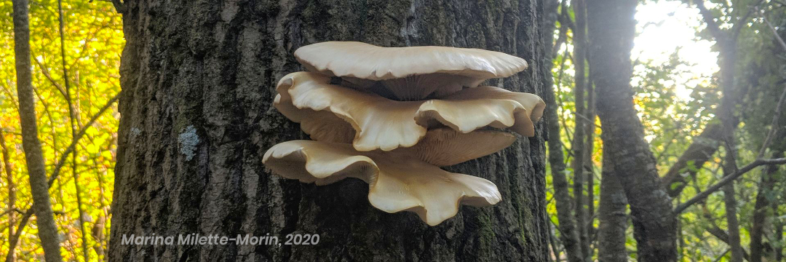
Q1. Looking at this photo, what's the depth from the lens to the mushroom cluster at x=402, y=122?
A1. 0.461 metres

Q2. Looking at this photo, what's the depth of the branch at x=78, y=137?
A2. 1.755 metres

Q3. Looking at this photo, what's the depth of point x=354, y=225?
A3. 0.532 metres

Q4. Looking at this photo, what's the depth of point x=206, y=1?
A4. 0.608 metres

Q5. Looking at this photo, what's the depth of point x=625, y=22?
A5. 1.398 metres

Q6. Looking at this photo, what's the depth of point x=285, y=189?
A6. 0.544 metres

